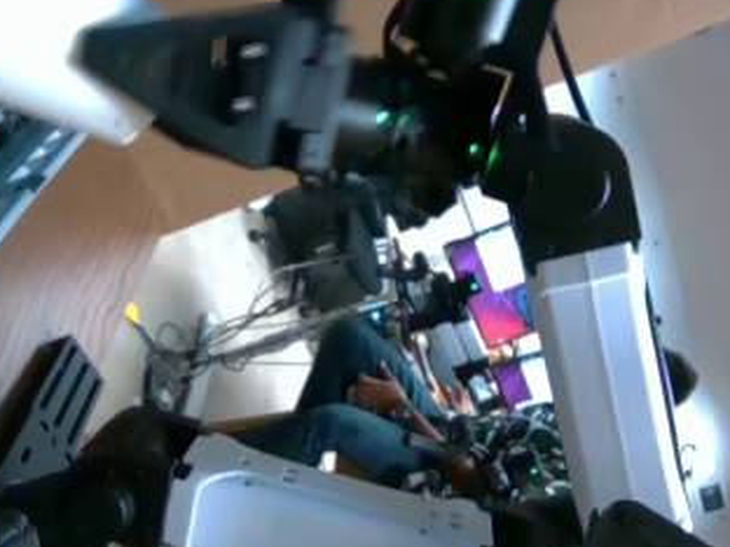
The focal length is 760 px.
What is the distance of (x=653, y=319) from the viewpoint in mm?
389

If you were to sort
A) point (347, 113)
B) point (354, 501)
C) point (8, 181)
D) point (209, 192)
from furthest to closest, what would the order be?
point (209, 192), point (8, 181), point (354, 501), point (347, 113)

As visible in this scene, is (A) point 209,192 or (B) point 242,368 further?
(B) point 242,368

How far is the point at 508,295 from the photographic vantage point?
2955 mm

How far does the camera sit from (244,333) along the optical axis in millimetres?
2932

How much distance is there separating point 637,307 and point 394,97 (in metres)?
0.16

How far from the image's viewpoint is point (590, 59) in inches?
35.51

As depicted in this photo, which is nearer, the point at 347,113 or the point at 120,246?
the point at 347,113

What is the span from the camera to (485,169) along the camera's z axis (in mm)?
374

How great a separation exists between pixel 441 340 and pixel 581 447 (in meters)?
2.11

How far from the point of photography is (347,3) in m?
0.86

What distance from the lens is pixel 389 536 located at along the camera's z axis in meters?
0.45

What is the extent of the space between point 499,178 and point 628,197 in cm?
5.9

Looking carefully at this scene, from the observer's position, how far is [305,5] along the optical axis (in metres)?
0.34

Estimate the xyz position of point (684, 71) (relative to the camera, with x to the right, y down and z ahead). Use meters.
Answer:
(1.456, -0.929, 3.593)

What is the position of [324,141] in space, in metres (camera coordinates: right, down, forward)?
(-0.018, -0.056, 0.320)

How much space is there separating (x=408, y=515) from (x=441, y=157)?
22.1 cm

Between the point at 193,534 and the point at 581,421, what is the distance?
235mm

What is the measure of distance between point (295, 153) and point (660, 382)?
0.729 feet

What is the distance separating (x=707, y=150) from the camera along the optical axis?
3.72 meters

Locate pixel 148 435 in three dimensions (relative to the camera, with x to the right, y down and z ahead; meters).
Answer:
(-0.136, 0.102, 0.468)

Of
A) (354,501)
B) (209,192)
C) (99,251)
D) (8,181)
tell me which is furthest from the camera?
(209,192)

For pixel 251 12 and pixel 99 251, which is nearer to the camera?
pixel 251 12
